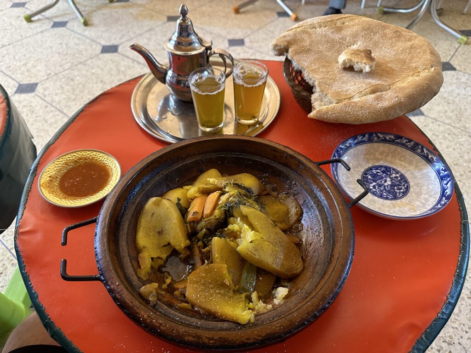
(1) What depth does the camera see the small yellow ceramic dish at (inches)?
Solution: About 24.0 inches
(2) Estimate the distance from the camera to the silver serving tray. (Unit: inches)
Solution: About 27.9 inches
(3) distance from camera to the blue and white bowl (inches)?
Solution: About 24.0 inches
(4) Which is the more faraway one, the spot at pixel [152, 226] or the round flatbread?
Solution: The round flatbread
